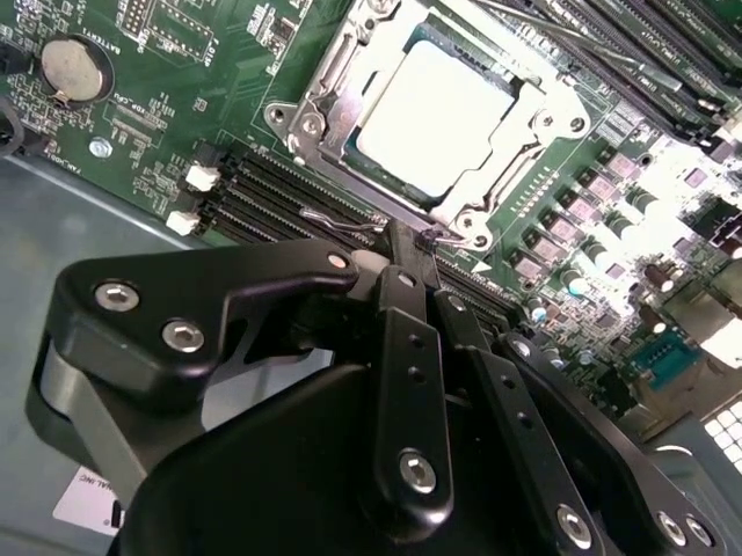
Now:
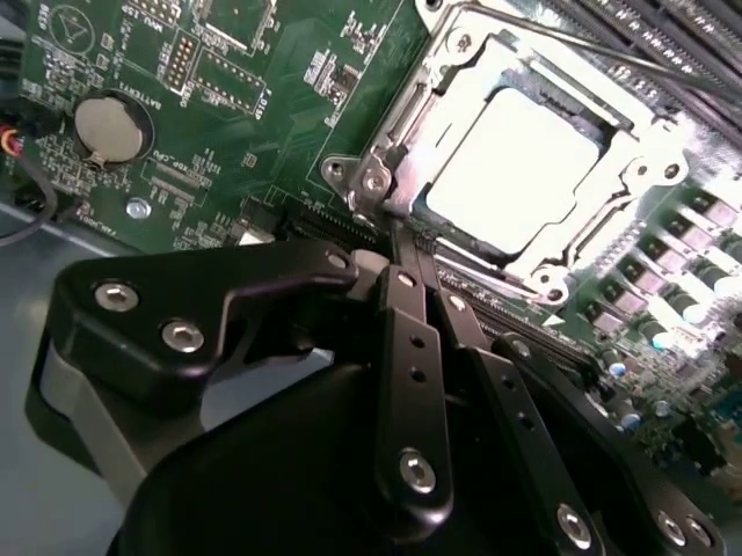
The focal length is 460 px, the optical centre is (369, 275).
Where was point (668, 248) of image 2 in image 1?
[577, 197]
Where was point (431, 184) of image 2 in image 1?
[360, 128]
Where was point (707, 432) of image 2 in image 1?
[629, 382]
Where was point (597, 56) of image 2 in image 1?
[504, 15]
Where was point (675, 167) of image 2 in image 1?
[580, 121]
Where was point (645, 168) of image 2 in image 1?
[551, 120]
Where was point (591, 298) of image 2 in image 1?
[515, 245]
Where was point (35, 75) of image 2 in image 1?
[6, 19]
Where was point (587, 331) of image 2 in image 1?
[512, 279]
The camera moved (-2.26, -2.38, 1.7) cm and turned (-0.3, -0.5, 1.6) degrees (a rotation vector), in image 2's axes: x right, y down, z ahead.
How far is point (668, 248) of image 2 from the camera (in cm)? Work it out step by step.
In image 1: (577, 197)
Lens distortion: small
Without the rotation = (577, 197) rotated by (0.3, 0.5, -1.6) degrees = (580, 188)
Disparity in x = 580 - 668 = -88 px
Pixels from centre = 580 - 369 = 211 px
Depth = (focal length · move right - pixels from centre · move ahead) / disparity = (460 · (-2.26) - 211 · 1.7) / (-88) = (-1039.6 - 358.7) / (-88) = -1398.3 / (-88) = 15.9 cm
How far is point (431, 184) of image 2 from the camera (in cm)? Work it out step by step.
In image 1: (360, 128)
Lens distortion: small
Without the rotation = (360, 128) rotated by (0.3, 0.5, -1.6) degrees = (360, 126)
Disparity in x = 360 - 431 = -71 px
Pixels from centre = 360 - 369 = -9 px
Depth = (focal length · move right - pixels from centre · move ahead) / disparity = (460 · (-2.26) - (-9) · 1.7) / (-71) = (-1039.6 - (-15.3)) / (-71) = -1024.3 / (-71) = 14.4 cm
